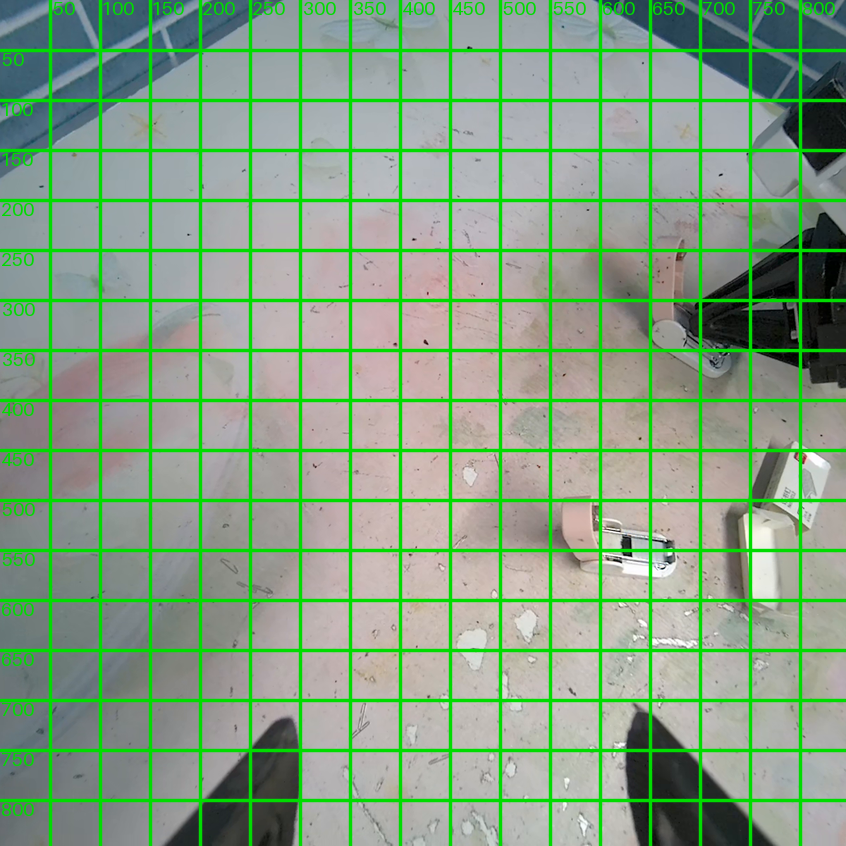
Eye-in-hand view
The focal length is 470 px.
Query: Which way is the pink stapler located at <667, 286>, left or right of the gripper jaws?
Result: right
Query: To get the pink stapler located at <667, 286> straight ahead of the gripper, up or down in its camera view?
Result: up
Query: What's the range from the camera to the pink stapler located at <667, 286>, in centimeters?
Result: 33.9
